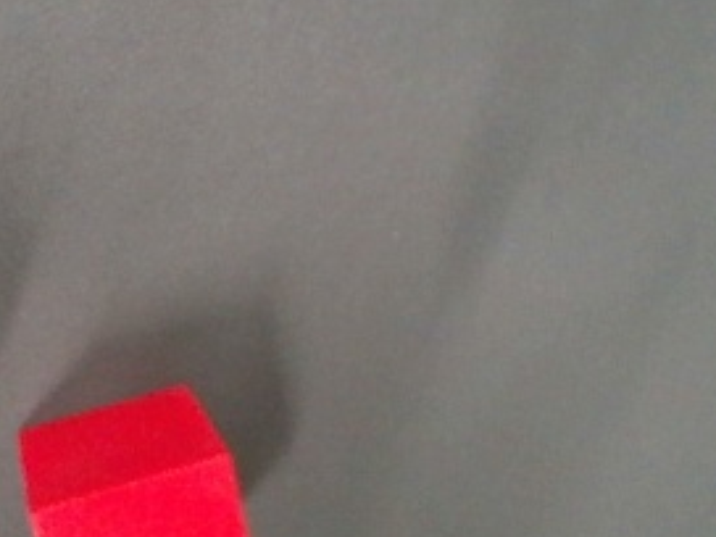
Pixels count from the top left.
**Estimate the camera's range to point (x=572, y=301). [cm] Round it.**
Roughly 24 cm

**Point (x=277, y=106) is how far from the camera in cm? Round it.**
Roughly 20 cm

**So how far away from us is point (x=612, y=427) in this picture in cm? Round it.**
Roughly 25 cm

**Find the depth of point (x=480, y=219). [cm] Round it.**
Roughly 22 cm

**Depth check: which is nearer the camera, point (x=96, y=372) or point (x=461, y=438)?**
Point (x=96, y=372)

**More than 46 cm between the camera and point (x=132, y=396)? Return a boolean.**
False

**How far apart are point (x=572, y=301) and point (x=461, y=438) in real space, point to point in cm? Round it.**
Roughly 4 cm

